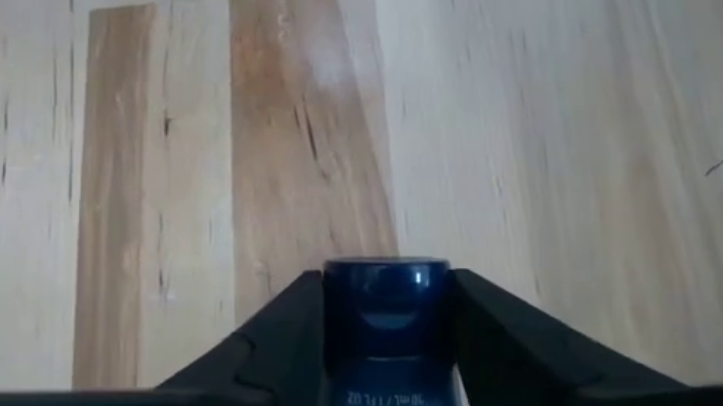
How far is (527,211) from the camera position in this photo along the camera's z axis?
0.12 metres

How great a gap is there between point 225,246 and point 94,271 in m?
0.04

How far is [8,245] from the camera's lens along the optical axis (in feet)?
0.41

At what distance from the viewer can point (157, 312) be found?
12.0 centimetres

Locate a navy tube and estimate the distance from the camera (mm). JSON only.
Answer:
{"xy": [386, 345], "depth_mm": 91}

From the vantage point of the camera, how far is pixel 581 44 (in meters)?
0.13

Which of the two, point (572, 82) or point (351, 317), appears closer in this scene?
point (351, 317)

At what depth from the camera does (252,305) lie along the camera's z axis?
0.12m

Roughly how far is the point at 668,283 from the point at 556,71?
0.06 m

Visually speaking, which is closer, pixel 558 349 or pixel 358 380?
pixel 558 349

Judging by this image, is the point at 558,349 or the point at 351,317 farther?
the point at 351,317

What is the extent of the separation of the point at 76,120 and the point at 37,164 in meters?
0.02

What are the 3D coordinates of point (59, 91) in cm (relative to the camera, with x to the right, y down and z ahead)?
(-8.7, -3.2, 13.5)

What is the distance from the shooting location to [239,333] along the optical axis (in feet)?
0.24

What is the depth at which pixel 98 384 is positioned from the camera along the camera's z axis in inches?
4.62

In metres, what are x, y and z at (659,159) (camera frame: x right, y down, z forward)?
(0.076, -0.011, 0.123)

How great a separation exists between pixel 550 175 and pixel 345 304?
0.07 m

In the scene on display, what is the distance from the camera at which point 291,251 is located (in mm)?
122
